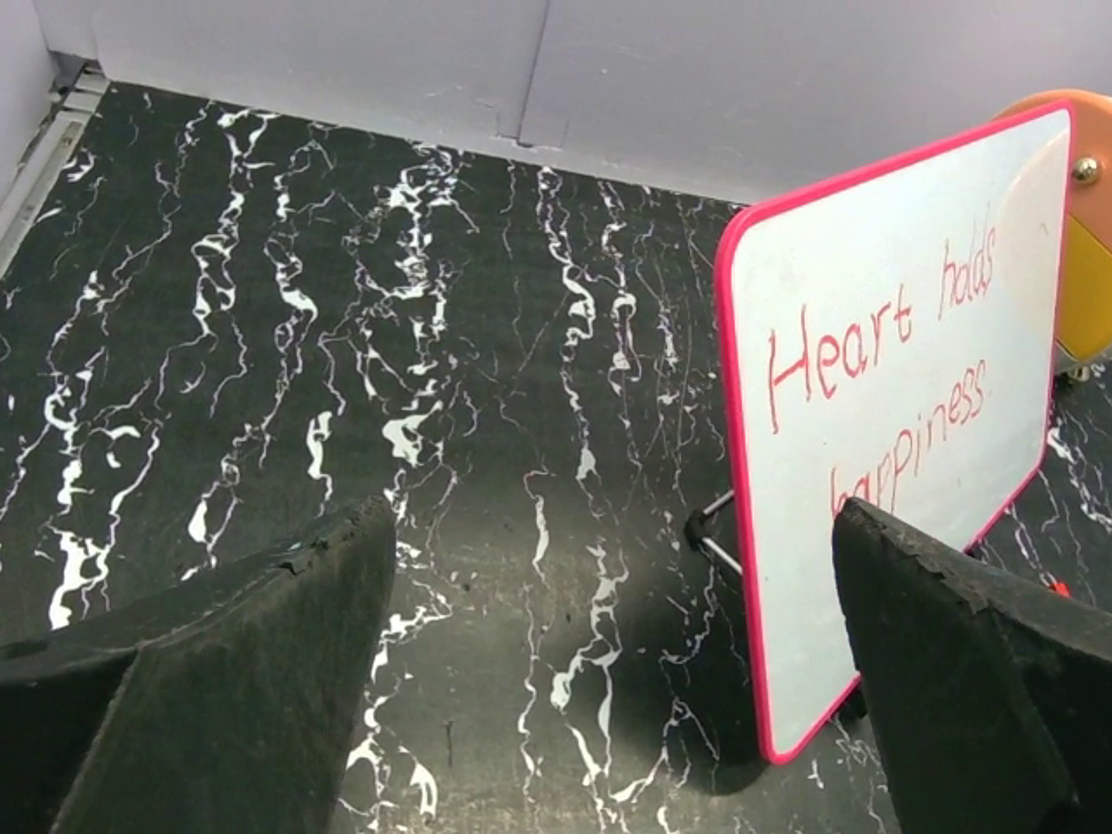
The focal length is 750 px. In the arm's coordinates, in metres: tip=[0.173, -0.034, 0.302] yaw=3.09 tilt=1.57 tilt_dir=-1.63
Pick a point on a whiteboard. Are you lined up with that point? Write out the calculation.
Whiteboard: pixel (885, 273)
Going straight down, the gripper lands at: (440, 825)
Gap right in the image ≈ 0.166 m
Gap up in the image ≈ 0.222 m
Image right, in the arm's axes = (cos(yaw), sin(yaw)) = (cos(3.09), sin(3.09)) = (-0.999, 0.052)
Image up, in the arm's axes = (-sin(yaw), cos(yaw)) = (-0.052, -0.999)
Move = gap right × image right + gap up × image up = 0.166 × (-0.999, 0.052) + 0.222 × (-0.052, -0.999) = (-0.177, -0.213) m
Goal = tip + move = (0.173, -0.034) + (-0.177, -0.213) = (-0.004, -0.247) m
Length of the move = √((-0.177)² + (-0.213)²) = 0.277 m
Lined up (within 0.02 m)? 0.277 ≥ 0.02, so no
